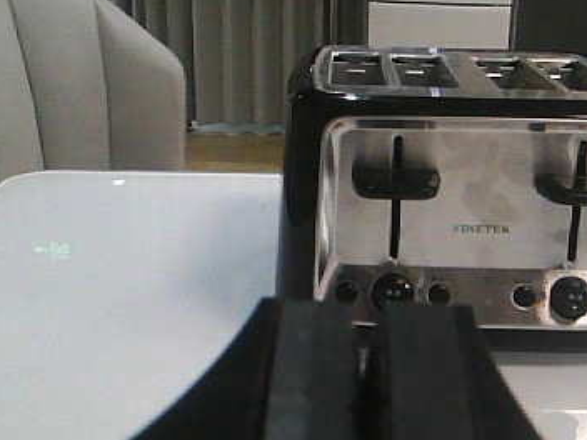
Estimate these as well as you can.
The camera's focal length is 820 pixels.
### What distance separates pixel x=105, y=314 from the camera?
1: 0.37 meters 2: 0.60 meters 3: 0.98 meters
2

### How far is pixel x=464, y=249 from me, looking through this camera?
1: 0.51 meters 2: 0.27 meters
1

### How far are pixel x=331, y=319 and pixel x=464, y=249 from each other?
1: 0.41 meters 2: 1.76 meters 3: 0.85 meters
1

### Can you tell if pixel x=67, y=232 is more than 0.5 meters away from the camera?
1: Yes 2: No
1

